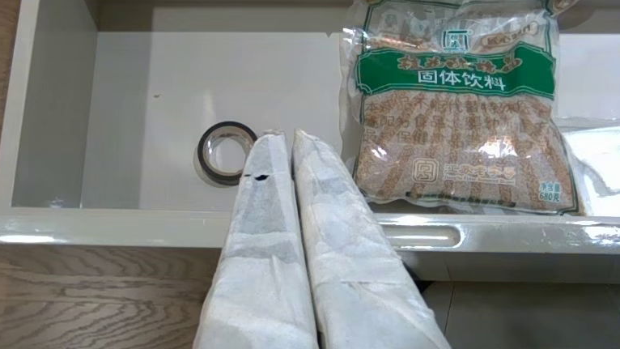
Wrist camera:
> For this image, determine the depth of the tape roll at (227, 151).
It's 55.7 centimetres away.
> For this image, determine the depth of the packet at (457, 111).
It's 52.7 centimetres away.
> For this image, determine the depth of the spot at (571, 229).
It's 34.9 centimetres away.
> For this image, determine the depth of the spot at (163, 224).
It's 31.8 centimetres away.
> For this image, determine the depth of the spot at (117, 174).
It's 54.3 centimetres away.
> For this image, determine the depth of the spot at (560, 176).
It's 50.5 centimetres away.
